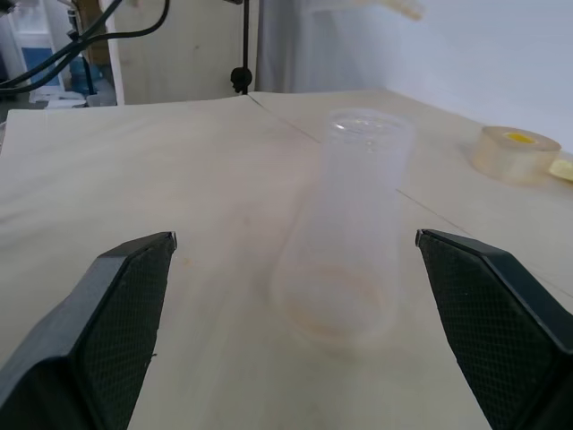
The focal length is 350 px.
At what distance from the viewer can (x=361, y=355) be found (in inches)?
7.94

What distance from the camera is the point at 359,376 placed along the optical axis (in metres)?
0.189

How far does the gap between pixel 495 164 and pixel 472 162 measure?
0.034 metres

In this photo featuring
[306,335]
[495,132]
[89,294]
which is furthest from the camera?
[495,132]

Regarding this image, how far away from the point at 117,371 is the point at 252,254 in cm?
21.3

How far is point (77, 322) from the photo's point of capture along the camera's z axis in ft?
0.191

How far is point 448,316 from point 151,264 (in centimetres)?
7.3

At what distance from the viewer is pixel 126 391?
0.068m

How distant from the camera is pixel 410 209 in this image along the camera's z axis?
0.367 metres

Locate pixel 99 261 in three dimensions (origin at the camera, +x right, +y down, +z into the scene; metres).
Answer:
(-0.038, 0.010, 0.074)

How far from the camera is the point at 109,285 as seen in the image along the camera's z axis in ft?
0.217

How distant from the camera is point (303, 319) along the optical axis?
225mm

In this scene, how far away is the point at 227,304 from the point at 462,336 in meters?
0.174

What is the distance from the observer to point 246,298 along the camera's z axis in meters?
0.238

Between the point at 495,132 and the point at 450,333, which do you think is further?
the point at 495,132

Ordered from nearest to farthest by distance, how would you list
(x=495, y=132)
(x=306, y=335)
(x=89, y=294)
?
(x=89, y=294)
(x=306, y=335)
(x=495, y=132)

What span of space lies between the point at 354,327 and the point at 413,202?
0.677ft

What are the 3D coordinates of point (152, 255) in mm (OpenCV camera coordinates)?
(-31, 10, 85)

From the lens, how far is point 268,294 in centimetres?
24.2

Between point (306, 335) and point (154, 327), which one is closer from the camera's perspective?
point (154, 327)

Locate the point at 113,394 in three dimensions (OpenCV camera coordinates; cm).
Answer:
(-3.1, 3.3, 6.3)

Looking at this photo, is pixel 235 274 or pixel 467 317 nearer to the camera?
pixel 467 317
